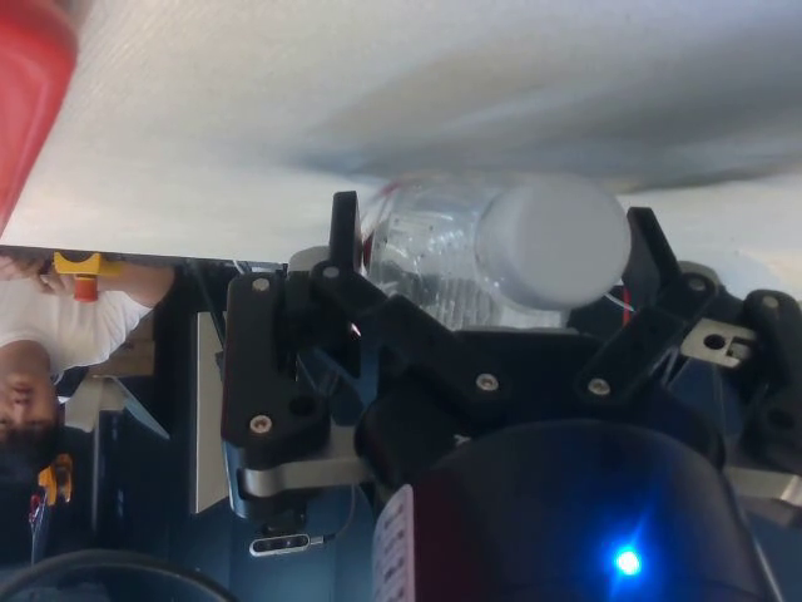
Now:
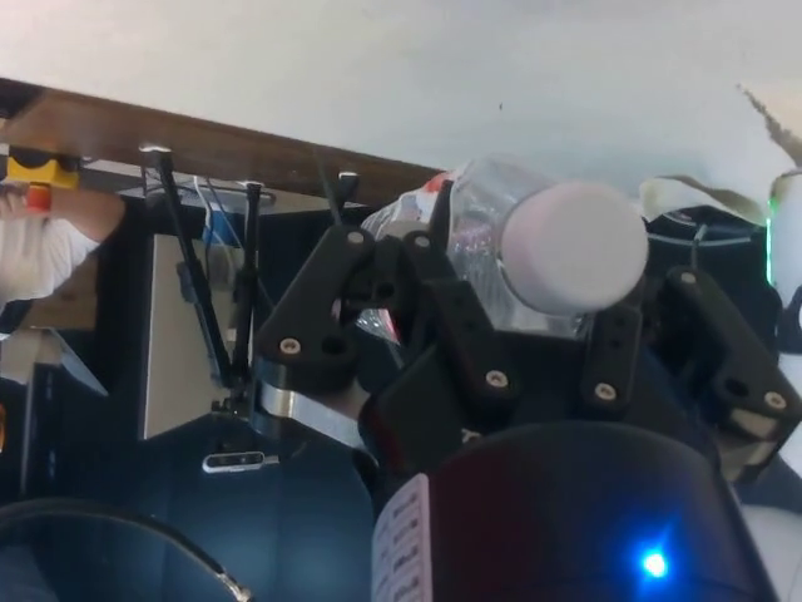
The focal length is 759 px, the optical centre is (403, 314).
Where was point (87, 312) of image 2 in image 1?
[146, 359]
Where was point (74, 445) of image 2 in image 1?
[139, 487]
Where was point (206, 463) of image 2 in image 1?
[252, 547]
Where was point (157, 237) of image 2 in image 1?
[199, 316]
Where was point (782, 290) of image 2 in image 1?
out of view
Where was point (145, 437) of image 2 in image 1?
[197, 509]
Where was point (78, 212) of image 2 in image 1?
[129, 283]
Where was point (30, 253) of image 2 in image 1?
[86, 323]
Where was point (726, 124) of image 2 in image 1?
[733, 264]
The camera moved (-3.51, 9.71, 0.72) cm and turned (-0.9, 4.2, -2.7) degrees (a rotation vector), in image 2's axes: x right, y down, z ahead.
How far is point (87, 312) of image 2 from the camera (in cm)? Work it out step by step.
Same point in image 1: (146, 359)
Lens distortion: small
Without the rotation = (146, 359) rotated by (0.9, -4.2, 2.7) degrees = (81, 334)
Disparity in y = 334 - 312 = 22 px
Pixels from centre = 334 - 314 = 20 px
Depth = (focal length * move down - pixels from centre * move ahead) / disparity = (759 * 9.71 - 20 * 0.72) / 22 = (7369.89 - 14.4) / 22 = 7355.49 / 22 = 334.3 cm
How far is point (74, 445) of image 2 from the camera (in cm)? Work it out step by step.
Same point in image 1: (139, 487)
Lens distortion: small
Without the rotation = (139, 487) rotated by (0.9, -4.2, 2.7) degrees = (68, 465)
Disparity in y = 465 - 445 = 20 px
Pixels from centre = 465 - 314 = 151 px
Depth = (focal length * move down - pixels from centre * move ahead) / disparity = (759 * 9.71 - 151 * 0.72) / 20 = (7369.89 - 108.72) / 20 = 7261.17 / 20 = 363.1 cm
